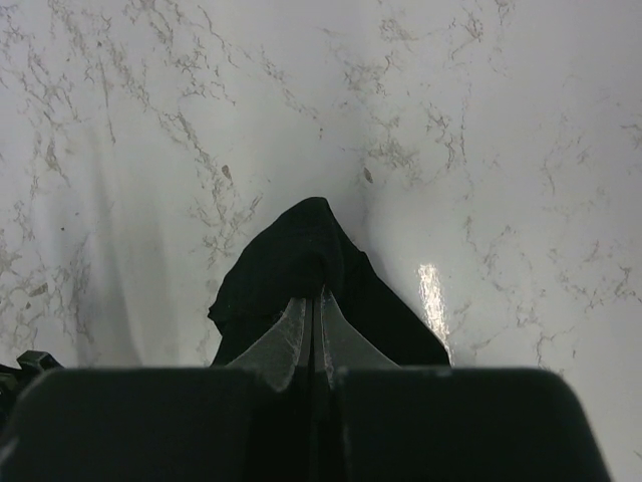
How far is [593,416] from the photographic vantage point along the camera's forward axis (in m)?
0.314

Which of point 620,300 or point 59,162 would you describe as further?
point 59,162

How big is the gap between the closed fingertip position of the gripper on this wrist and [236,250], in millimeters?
226

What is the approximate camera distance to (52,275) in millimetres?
399

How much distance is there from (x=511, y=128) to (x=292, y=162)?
0.183 metres

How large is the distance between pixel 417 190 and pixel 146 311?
11.02 inches

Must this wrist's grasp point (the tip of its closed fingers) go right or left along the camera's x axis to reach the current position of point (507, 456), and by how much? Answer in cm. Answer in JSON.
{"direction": "right", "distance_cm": 1.6}

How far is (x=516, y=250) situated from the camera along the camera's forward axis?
0.318 m

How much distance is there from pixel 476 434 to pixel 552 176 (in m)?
0.336

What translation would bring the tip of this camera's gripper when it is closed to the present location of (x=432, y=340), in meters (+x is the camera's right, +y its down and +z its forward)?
(0.097, 0.062, 0.179)

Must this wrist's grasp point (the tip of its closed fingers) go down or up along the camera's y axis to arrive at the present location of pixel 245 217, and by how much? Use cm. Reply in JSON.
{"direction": "up", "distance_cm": 4.3}

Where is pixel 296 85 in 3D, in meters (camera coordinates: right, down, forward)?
(-0.020, -0.137, 0.344)

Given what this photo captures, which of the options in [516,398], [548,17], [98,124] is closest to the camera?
[516,398]

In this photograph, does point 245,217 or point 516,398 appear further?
point 245,217

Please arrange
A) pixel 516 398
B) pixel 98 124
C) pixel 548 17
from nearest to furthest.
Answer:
pixel 516 398
pixel 548 17
pixel 98 124

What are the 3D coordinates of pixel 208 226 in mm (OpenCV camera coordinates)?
(-103, -14, 366)

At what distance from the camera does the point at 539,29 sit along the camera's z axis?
30.6 cm

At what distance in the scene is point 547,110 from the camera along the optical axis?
30.9 centimetres

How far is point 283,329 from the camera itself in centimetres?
10.0

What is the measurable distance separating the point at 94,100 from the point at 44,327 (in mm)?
238

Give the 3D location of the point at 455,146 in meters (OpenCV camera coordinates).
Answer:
(0.113, -0.079, 0.323)

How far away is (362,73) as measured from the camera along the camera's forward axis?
33.3 cm

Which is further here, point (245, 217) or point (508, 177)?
point (245, 217)

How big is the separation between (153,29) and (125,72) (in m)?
0.049

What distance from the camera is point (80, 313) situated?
0.396m

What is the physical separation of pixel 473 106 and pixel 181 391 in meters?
0.340

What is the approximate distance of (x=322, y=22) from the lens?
33.7 cm
